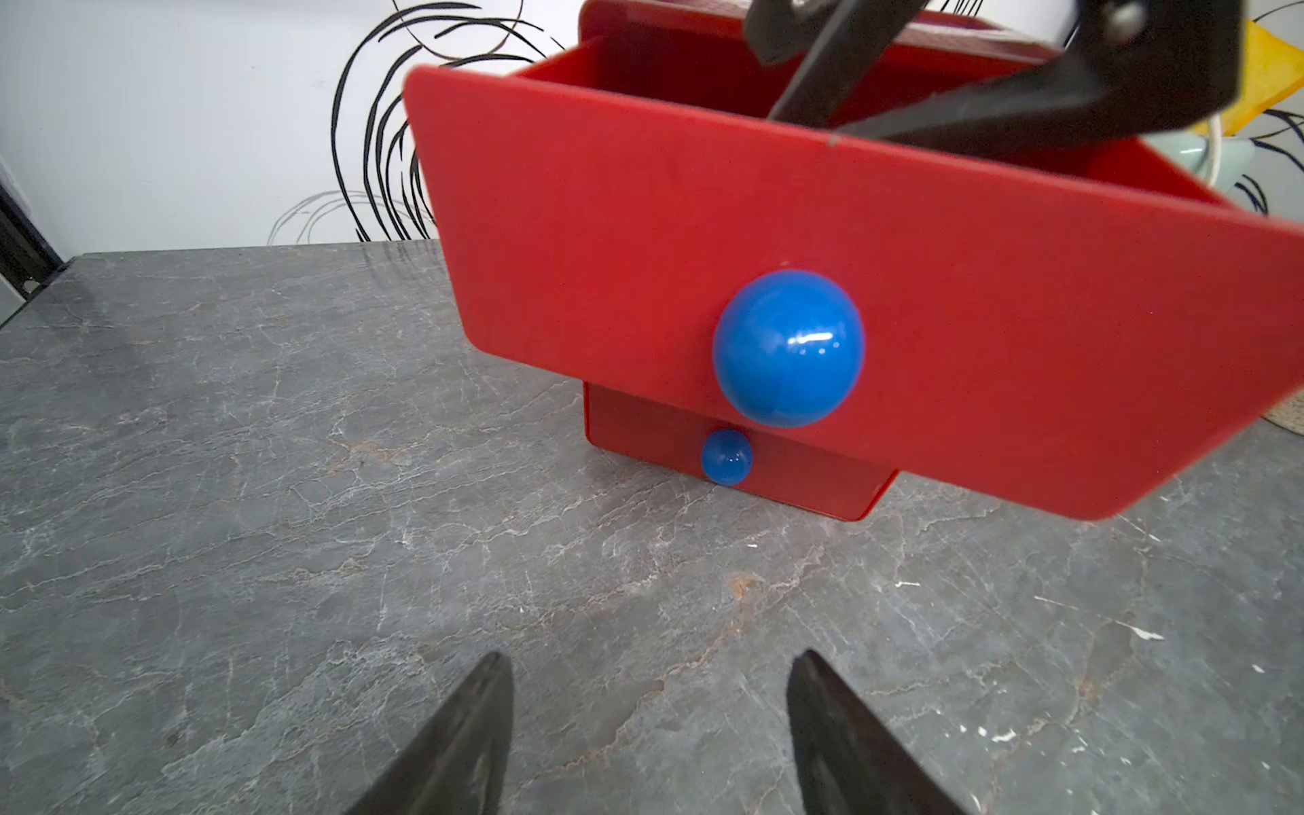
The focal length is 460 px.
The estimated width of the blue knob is 3.0 centimeters.
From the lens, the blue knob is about 8.7 centimeters away.
